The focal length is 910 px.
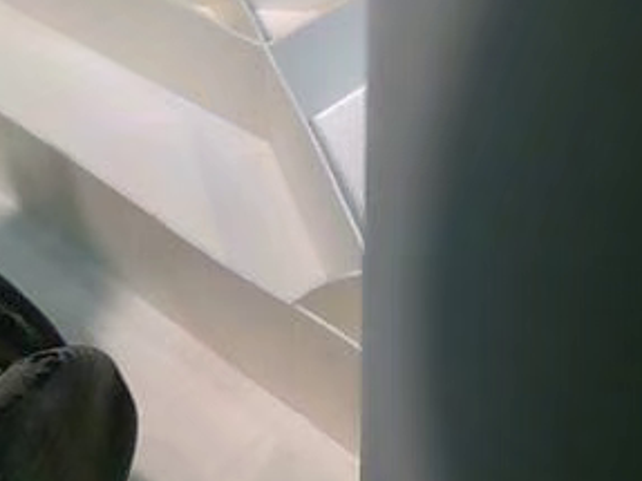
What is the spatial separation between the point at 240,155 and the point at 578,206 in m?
0.234

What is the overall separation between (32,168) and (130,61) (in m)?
0.088

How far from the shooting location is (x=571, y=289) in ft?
0.284

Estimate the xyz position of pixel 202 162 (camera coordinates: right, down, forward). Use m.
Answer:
(-0.040, -0.027, 0.308)

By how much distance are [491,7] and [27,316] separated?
0.141 m

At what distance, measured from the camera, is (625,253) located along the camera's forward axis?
0.082 meters

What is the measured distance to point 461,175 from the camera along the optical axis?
96mm

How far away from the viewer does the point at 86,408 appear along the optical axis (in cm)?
8.8

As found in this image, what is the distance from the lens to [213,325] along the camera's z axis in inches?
9.12

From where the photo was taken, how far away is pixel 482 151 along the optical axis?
0.092 meters

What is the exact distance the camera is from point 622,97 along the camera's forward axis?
78 millimetres

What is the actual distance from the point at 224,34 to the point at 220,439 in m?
0.150

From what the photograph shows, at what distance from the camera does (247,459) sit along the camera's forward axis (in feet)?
0.699

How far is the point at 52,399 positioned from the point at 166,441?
0.131 metres

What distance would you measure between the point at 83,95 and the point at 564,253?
0.276 meters

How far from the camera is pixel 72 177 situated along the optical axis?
25.1 cm

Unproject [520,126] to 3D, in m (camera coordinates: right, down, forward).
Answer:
(0.019, -0.011, 0.087)

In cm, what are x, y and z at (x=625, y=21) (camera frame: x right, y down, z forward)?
(2.6, -1.9, 7.6)
